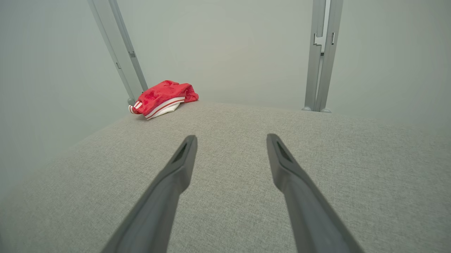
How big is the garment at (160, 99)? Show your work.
Physical span ≈ 20.5 cm
Edges: (132, 113), (191, 85)
Span in pixels = √((191 - 132)² + (113 - 85)²) = 65 px
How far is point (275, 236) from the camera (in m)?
0.177
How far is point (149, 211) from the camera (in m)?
0.062
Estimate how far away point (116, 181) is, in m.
0.287
